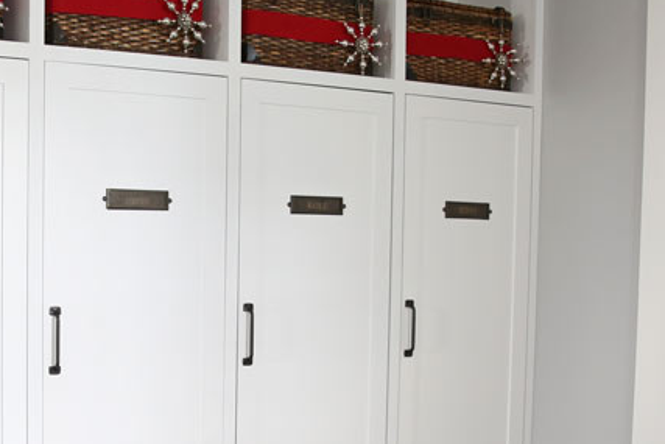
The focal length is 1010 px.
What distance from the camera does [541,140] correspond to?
11.4 ft

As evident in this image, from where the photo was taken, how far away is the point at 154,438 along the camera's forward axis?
2.59 m

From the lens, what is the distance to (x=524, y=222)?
11.2 feet

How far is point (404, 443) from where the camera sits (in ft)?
10.2

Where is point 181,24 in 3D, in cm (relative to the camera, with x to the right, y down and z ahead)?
(-41, -53, 275)

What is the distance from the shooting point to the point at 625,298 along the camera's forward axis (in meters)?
3.19

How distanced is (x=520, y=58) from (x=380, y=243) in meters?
0.85

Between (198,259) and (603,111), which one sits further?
(603,111)

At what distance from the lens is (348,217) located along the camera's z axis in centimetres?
299

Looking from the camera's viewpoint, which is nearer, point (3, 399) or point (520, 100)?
point (3, 399)

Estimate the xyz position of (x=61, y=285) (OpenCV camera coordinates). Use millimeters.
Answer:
(-671, 155, 2458)

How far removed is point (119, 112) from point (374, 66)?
918mm

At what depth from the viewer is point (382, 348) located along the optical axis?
305cm

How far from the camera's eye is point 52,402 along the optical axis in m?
2.43

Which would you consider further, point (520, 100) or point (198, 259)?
point (520, 100)

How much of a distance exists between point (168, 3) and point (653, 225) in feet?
4.95

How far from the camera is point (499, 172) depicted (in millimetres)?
3351

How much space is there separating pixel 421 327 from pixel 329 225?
0.46 meters

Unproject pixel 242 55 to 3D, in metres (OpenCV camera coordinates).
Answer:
(-0.25, -0.46, 2.86)

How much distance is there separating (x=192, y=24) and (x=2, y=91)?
60 centimetres

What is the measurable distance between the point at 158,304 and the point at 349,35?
3.30 ft
